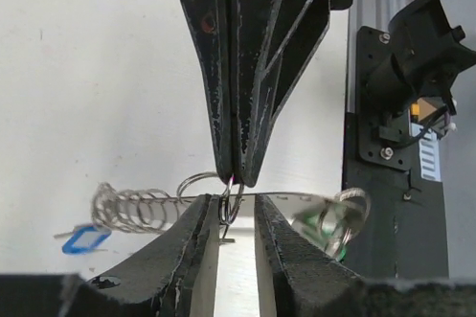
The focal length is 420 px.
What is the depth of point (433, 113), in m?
0.545
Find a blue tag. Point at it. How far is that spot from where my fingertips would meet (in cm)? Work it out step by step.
Where the fingertips would meet: at (235, 205), depth ≈ 14.9 cm
Blue tag: at (92, 234), depth ≈ 36.9 cm
Forward = object depth - fingertip depth = 36.9 - 14.9 = 22.0 cm
Right of the fingertips ≈ -13.0 cm
Down from the fingertips ≈ 5.3 cm
Distance = √(forward² + right² + down²) = √(22.0² + (-13.0)² + 5.3²) = 26.1 cm
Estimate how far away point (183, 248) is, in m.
0.093
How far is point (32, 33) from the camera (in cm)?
42.5
